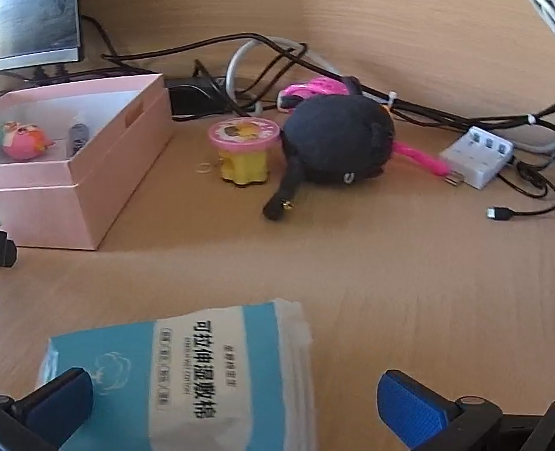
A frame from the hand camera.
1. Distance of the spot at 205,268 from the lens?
~26.7 cm
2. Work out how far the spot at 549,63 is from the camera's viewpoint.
~37.4 cm
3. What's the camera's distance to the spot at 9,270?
~26.4 cm
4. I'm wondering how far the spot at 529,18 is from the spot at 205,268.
~39.9 cm
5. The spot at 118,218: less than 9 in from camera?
No
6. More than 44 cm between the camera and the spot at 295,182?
No
